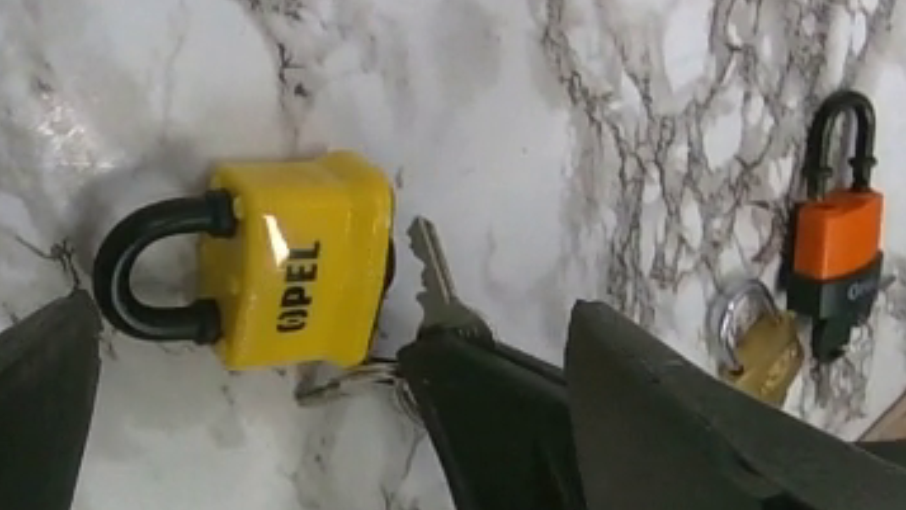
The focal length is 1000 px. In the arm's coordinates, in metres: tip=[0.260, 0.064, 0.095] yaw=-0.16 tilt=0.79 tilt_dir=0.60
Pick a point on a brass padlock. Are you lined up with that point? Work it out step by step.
Brass padlock: at (760, 353)
Where the gripper would land if it went straight down: (109, 174)
Gap right in the image ≈ 0.249 m
Gap up in the image ≈ -0.123 m
Image right, in the arm's axes = (cos(yaw), sin(yaw)) = (cos(-0.16), sin(-0.16)) = (0.987, -0.159)
Image up, in the arm's axes = (-sin(yaw), cos(yaw)) = (0.159, 0.987)
Move = gap right × image right + gap up × image up = 0.249 × (0.987, -0.159) + (-0.123) × (0.159, 0.987) = (0.226, -0.161) m
New position = tip + move = (0.260, 0.064) + (0.226, -0.161) = (0.486, -0.097) m
Length of the move = √(0.226² + (-0.161)²) = 0.277 m
Lined up (within 0.02 m)? 0.277 ≥ 0.02, so no
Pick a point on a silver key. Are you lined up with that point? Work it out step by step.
Silver key: at (445, 308)
Where the gripper would land if it went straight down: (109, 174)
Gap right in the image ≈ 0.067 m
Gap up in the image ≈ -0.039 m
Image right, in the arm's axes = (cos(yaw), sin(yaw)) = (cos(-0.16), sin(-0.16)) = (0.987, -0.159)
Image up, in the arm's axes = (-sin(yaw), cos(yaw)) = (0.159, 0.987)
Move = gap right × image right + gap up × image up = 0.067 × (0.987, -0.159) + (-0.039) × (0.159, 0.987) = (0.060, -0.049) m
New position = tip + move = (0.260, 0.064) + (0.060, -0.049) = (0.320, 0.015) m
Length of the move = √(0.060² + (-0.049)²) = 0.077 m
Lined up (within 0.02 m)? 0.077 ≥ 0.02, so no
